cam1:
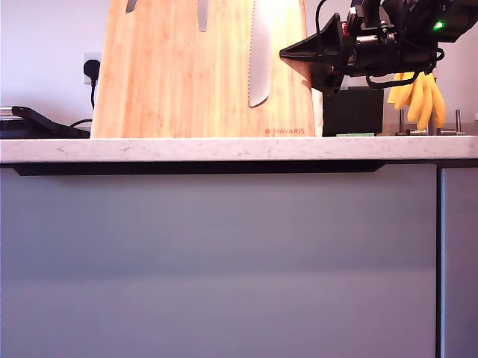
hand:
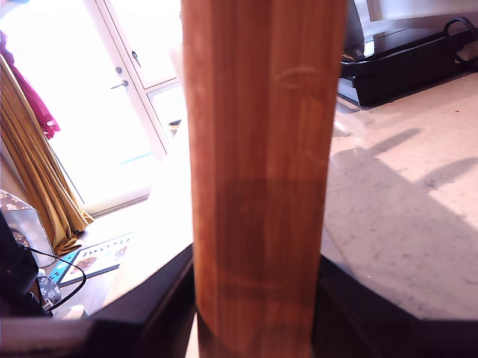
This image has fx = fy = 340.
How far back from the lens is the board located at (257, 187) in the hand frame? Approximately 0.09 m.
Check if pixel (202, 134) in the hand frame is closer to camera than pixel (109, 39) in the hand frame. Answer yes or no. Yes.
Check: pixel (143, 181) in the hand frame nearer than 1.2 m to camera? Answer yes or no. No.
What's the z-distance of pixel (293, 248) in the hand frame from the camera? Approximately 0.10 m.
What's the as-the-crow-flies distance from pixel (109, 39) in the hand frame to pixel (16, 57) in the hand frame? Approximately 0.66 m.
